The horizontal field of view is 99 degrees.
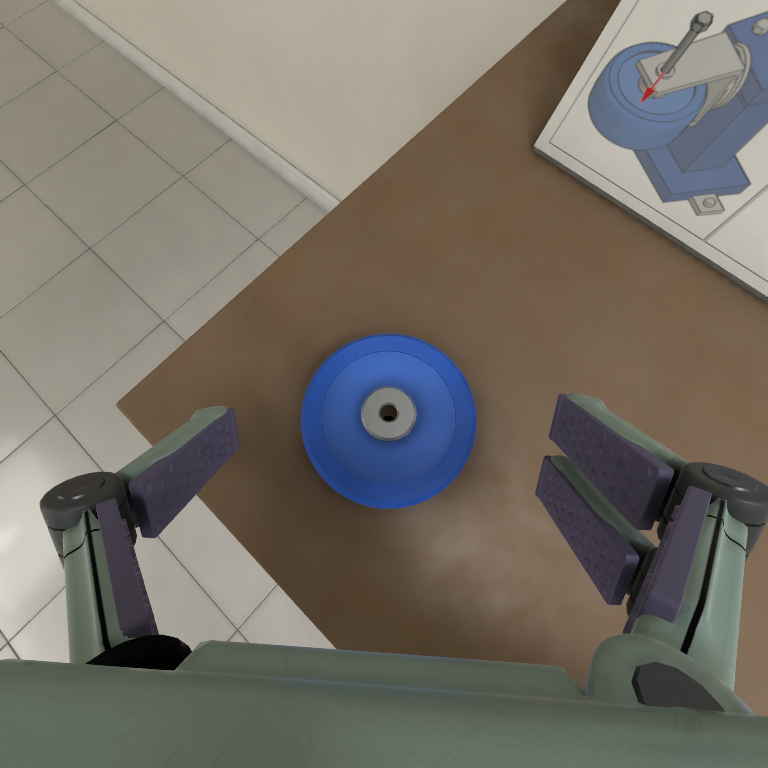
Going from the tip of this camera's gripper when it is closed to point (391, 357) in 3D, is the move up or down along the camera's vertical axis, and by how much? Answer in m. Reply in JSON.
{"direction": "up", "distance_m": 0.036}

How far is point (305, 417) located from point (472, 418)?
91 millimetres

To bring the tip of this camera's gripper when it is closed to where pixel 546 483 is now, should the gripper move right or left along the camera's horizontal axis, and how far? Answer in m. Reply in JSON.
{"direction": "right", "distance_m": 0.059}

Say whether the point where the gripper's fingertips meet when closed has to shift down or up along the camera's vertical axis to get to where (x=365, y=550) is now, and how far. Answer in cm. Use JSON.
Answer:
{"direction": "down", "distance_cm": 7.8}

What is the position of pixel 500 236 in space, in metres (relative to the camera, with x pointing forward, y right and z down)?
(0.249, 0.089, -0.112)

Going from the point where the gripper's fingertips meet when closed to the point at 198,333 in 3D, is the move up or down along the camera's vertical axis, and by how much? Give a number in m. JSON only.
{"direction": "up", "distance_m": 0.056}

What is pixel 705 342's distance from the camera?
22.5 centimetres

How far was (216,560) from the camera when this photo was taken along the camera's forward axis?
96.0cm

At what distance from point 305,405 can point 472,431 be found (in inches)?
3.65

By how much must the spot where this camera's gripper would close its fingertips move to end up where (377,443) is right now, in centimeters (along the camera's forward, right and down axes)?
(4.9, -0.6, 1.2)

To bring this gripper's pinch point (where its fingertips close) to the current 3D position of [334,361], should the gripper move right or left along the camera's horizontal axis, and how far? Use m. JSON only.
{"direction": "left", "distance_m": 0.031}

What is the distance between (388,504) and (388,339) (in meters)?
0.091

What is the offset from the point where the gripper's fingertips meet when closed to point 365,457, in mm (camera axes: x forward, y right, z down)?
(47, -12, 19)

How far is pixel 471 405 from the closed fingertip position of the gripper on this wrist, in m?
0.070

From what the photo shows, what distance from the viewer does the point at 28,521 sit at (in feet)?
3.263

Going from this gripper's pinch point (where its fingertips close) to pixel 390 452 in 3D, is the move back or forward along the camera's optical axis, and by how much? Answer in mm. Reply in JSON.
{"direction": "forward", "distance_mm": 48}

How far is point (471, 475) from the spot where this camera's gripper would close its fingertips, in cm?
9.9

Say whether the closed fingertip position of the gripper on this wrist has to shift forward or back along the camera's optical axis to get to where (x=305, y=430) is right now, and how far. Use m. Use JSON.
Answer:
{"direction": "forward", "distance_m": 0.049}

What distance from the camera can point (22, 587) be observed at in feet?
3.112

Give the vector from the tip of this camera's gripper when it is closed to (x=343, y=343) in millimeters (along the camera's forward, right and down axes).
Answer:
(100, -31, -49)
